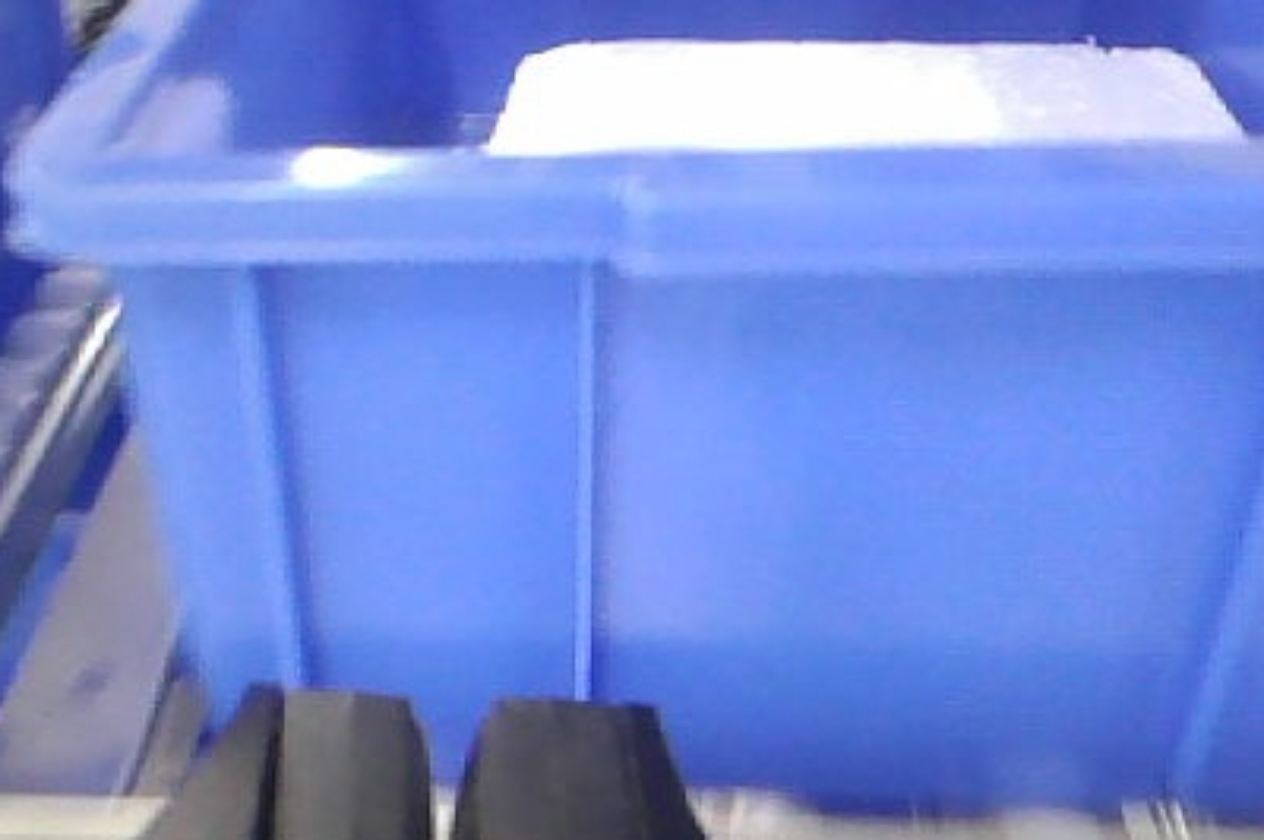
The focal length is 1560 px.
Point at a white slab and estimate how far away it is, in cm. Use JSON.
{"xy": [851, 93], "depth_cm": 54.9}
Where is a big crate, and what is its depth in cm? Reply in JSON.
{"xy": [693, 465], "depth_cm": 32.7}
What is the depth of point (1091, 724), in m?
0.370
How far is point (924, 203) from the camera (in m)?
0.275
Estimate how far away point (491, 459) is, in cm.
33.9
